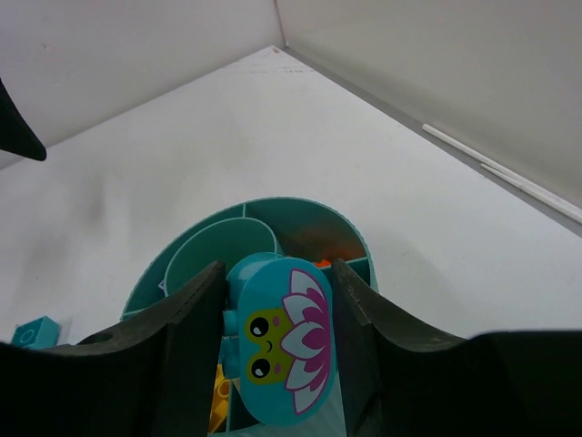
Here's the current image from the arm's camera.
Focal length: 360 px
Tell me: point [288, 217] or point [173, 375], which is nearer the camera?
Answer:
point [173, 375]
Next: point [60, 185] or point [508, 319], which is closer to the camera?
Answer:
point [508, 319]
Quick one: depth of point [537, 185]? (Unit: cm) Leave out the unit.
Answer:
32.5
How far off is point [500, 249] from whoever took this picture? (Unit: cm) Leave out the unit.
Answer:
27.6
What distance separates point [220, 268] from point [508, 319]? (Unit: cm) Leave out the unit.
Answer:
20.6
Please report the distance between the lens and point [220, 268]. (Unit: cm) Leave out the unit.
Answer:
13.2
